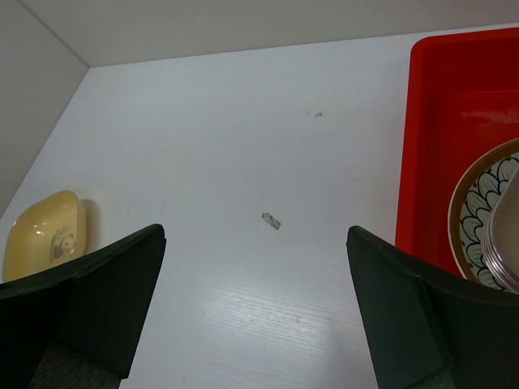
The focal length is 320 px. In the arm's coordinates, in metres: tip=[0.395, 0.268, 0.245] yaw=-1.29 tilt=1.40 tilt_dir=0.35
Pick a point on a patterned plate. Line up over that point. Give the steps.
Patterned plate: at (479, 215)
Where the gripper would land: (339, 309)
Gap right in the image: about 0.144 m
Gap up in the image: about 0.073 m
Image right, in the arm's axes = (cos(yaw), sin(yaw)) = (cos(-1.29), sin(-1.29)) = (0.277, -0.961)
Image up, in the arm's axes = (-sin(yaw), cos(yaw)) = (0.961, 0.277)
Move = gap right * image right + gap up * image up = 0.144 * (0.277, -0.961) + 0.073 * (0.961, 0.277) = (0.110, -0.118) m
Target = tip + move = (0.395, 0.268) + (0.110, -0.118) = (0.505, 0.150) m
Distance to move = sqrt(0.110^2 + (-0.118)^2) = 0.161 m
Already lined up (within 0.02 m)? 0.161 >= 0.02, so no
